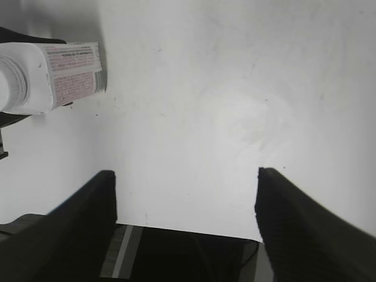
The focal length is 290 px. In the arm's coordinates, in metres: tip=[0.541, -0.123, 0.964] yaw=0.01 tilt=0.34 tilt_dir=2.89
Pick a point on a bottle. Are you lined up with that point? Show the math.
Bottle: at (53, 76)
Where the gripper would land: (242, 98)
Offset right in the picture ≈ -0.136 m
Offset up in the picture ≈ 0.028 m
Picture right, in the arm's axes = (cos(yaw), sin(yaw)) = (cos(0.01), sin(0.01)) = (1.000, 0.010)
Picture up, in the arm's axes = (-sin(yaw), cos(yaw)) = (-0.010, 1.000)
Move = offset right * picture right + offset up * picture up = -0.136 * (1.000, 0.010) + 0.028 * (-0.010, 1.000) = (-0.136, 0.027) m
Target = tip + move = (0.541, -0.123) + (-0.136, 0.027) = (0.405, -0.096) m
Length of the move = sqrt((-0.136)^2 + 0.027^2) = 0.139 m
Lined up (within 0.02 m)? 0.139 >= 0.02, so no
